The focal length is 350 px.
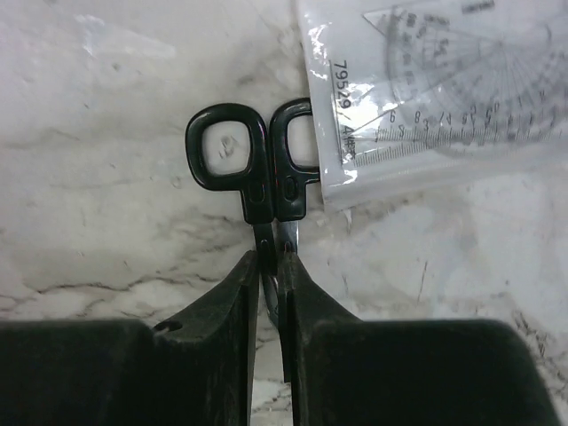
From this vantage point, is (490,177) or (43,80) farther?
(490,177)

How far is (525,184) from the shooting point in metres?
0.156

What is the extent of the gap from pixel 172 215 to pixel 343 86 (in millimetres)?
84

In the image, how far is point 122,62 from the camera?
0.122 m

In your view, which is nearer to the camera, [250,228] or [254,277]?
[254,277]

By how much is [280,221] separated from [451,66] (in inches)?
3.55

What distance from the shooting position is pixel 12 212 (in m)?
0.135

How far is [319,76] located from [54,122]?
9.8cm

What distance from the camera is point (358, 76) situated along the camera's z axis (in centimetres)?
13.1

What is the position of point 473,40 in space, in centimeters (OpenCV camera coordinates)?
(7.1, -6.6, 13.1)

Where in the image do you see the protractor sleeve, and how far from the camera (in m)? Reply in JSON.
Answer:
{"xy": [444, 98], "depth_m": 0.137}

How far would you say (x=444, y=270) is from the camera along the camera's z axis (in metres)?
0.167

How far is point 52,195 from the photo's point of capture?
134 mm

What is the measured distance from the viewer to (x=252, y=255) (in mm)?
136

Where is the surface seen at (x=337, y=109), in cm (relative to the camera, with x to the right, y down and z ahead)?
(2.0, -4.0, 13.4)

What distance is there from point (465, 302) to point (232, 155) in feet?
0.446

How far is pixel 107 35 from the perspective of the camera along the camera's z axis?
11.8 centimetres

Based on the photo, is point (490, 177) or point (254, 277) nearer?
point (254, 277)
